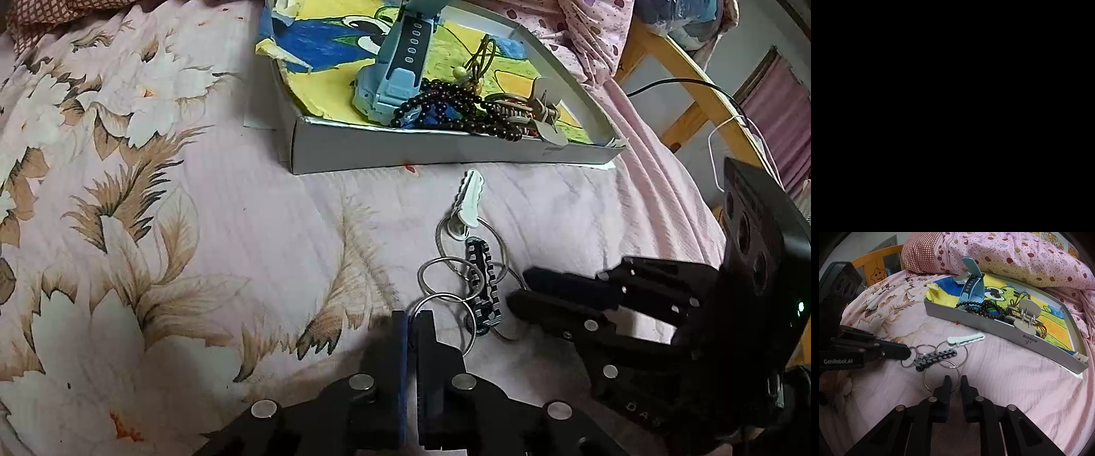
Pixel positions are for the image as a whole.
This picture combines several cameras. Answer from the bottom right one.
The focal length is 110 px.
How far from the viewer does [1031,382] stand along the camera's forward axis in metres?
0.105

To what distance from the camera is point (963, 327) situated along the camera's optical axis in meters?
0.165

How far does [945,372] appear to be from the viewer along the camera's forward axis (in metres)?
0.121

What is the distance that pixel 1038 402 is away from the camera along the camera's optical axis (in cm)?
8.7

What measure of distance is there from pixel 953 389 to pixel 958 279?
275 millimetres

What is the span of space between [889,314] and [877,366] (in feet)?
0.436

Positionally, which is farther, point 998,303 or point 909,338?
point 998,303

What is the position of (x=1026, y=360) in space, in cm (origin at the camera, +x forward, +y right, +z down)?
(12.5, 10.0, 1.1)

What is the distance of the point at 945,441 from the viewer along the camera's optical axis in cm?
7.5

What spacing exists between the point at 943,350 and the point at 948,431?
9.7cm

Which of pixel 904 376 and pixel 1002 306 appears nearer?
pixel 904 376

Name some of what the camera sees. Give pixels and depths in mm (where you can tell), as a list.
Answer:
- largest ring (941,376)
- black woven clip (935,359): 128 mm
- bead bracelet (984,307)
- blue watch (972,285): 148 mm

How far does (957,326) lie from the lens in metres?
0.167

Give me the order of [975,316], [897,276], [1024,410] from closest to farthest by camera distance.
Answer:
[1024,410] < [975,316] < [897,276]

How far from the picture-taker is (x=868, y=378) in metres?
0.108

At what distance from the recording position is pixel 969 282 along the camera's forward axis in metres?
0.151

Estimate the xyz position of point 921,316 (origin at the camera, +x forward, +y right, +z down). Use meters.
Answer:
(0.186, -0.063, -0.068)

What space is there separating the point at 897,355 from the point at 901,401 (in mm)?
57
